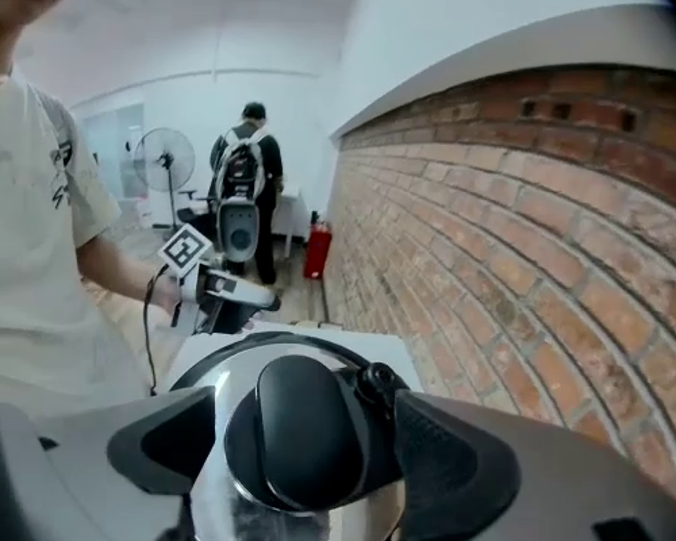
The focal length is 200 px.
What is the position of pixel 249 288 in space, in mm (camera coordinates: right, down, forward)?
(-121, 24, 262)

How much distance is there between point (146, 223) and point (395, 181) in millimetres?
3336

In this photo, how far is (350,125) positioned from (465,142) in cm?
108.8

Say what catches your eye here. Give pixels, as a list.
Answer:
- handle (302, 429)

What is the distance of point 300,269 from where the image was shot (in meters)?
2.22

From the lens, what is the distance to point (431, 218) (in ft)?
1.83

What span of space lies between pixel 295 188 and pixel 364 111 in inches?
64.95

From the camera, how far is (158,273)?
246mm

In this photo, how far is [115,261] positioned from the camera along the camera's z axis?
0.23 m

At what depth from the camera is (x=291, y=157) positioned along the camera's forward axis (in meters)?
2.27

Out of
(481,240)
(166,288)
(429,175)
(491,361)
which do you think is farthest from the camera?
(429,175)

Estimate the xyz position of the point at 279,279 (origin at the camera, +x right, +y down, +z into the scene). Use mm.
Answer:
(-582, 81, 1976)

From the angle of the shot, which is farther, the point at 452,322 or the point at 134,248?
the point at 134,248

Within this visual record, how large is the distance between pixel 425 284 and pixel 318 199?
7.228ft

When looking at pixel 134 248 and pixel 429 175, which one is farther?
pixel 134 248

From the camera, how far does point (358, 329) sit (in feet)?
3.04

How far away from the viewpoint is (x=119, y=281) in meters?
0.23

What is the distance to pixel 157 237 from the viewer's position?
6.884ft
